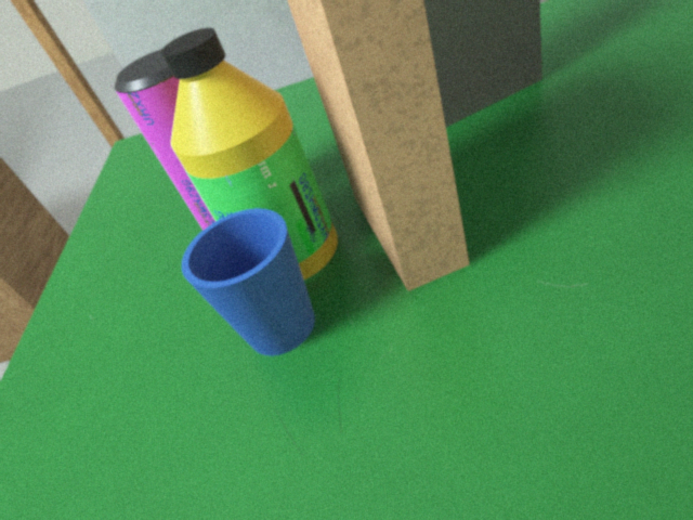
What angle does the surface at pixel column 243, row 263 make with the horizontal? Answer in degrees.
83
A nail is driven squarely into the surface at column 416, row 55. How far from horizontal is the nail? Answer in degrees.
0
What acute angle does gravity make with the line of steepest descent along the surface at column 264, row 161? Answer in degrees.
1
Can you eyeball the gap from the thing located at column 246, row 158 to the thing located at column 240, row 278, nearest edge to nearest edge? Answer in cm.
0.5
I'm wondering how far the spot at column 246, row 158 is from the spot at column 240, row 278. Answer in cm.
6.9
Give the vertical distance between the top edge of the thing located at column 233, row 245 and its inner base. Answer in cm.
6.4
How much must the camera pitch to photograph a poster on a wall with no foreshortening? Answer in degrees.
42
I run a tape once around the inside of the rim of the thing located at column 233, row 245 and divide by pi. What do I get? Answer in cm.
5.1
